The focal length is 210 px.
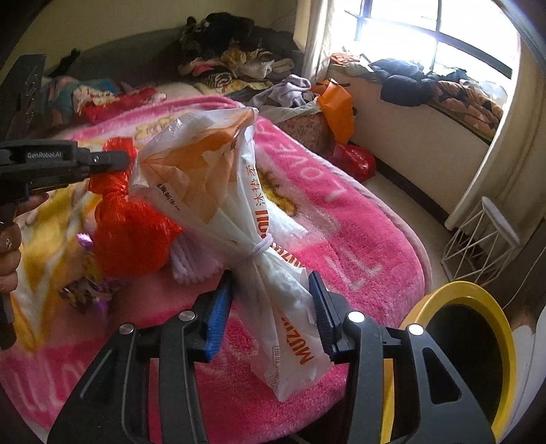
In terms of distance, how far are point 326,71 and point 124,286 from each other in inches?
76.26

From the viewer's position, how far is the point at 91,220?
18.6 centimetres

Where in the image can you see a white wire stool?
[485,232]

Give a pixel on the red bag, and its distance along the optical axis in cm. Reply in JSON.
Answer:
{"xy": [130, 232], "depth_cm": 11.8}

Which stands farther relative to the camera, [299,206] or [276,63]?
[276,63]

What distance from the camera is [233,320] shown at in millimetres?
151

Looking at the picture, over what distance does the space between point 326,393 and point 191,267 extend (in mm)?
155

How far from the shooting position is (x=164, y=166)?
83 millimetres

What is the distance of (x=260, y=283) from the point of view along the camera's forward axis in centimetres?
10.3

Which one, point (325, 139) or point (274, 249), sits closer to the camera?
point (274, 249)

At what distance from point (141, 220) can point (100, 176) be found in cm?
6.1

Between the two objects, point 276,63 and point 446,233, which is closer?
point 446,233

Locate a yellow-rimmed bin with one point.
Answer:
[478, 290]

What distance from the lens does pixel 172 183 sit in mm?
85

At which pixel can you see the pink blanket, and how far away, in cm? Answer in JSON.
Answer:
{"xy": [341, 239], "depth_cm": 22.7}

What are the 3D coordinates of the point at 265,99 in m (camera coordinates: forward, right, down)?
(1.262, -0.040, -0.861)

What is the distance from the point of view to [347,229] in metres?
0.236

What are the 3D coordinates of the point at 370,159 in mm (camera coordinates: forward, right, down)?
(1313, 701, -461)

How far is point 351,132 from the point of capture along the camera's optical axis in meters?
1.317

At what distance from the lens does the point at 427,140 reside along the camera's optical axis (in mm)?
970

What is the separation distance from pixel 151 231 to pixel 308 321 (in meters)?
0.114
